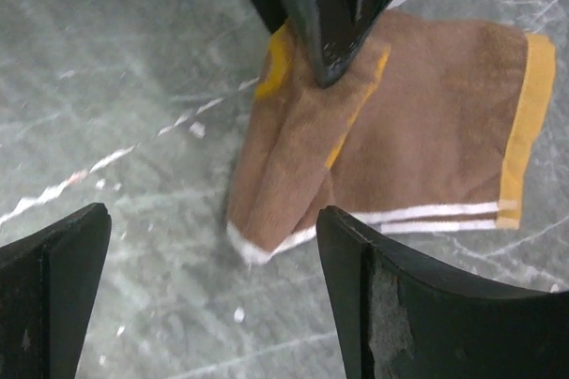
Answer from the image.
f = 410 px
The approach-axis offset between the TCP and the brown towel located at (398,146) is 8.8 centimeters.
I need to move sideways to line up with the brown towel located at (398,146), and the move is 11.1 centimeters to the right.
